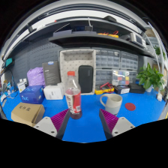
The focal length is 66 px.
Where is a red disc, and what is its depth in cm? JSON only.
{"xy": [130, 106], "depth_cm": 33.1}
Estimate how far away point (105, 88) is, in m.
0.518
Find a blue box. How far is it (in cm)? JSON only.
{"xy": [32, 94], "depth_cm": 31.9}
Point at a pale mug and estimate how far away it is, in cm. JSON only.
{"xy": [112, 103], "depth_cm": 26.3}
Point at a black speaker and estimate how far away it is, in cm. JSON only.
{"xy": [85, 78], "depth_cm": 47.3}
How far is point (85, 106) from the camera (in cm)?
38.9
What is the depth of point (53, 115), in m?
0.310
